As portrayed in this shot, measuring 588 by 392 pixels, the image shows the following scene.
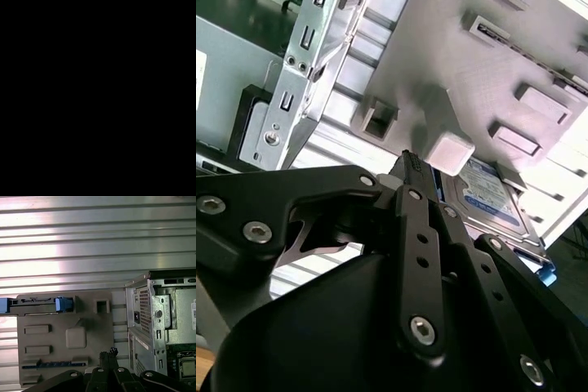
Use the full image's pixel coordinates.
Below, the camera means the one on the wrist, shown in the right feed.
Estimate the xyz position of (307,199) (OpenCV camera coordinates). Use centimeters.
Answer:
(-2.4, 0.1, 9.2)

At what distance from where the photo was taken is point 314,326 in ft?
0.20

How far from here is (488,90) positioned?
33.9 centimetres

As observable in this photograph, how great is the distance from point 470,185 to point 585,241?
124.4 centimetres

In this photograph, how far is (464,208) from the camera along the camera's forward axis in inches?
10.32

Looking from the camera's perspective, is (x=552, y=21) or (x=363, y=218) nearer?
(x=363, y=218)

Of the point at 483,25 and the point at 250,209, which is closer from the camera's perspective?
the point at 250,209

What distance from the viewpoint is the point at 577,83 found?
0.31 m

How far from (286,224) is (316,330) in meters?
0.03

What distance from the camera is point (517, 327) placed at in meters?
0.07

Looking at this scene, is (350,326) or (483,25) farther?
(483,25)

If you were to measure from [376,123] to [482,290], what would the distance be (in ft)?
0.92

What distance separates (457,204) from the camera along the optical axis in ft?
0.86

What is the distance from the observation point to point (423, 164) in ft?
0.53

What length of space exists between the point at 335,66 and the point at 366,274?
292 millimetres

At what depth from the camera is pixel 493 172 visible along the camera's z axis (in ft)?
1.20

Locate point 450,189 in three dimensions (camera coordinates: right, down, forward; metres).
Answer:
(0.050, -0.006, 0.277)
